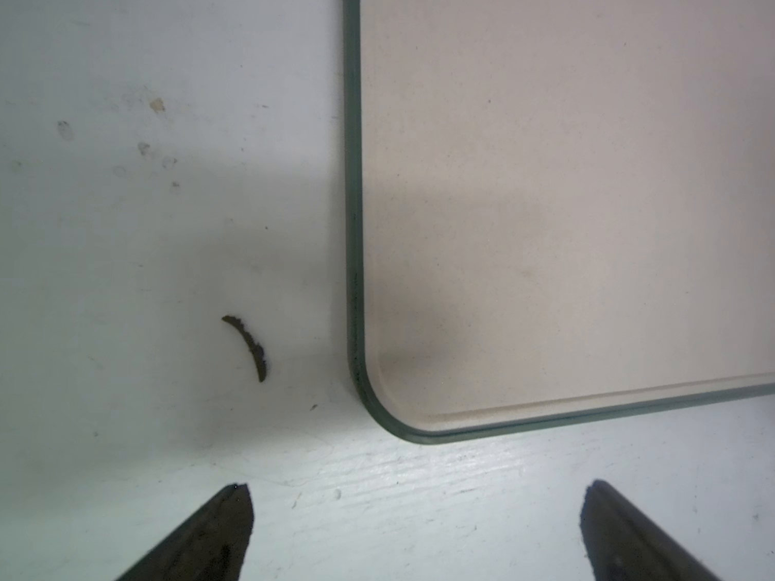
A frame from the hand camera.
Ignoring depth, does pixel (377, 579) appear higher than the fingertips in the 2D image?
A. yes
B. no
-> B. no
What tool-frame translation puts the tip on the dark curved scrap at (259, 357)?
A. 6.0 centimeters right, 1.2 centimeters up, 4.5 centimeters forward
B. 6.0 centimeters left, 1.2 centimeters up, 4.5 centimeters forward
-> B. 6.0 centimeters left, 1.2 centimeters up, 4.5 centimeters forward
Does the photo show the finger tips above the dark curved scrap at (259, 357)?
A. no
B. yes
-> A. no
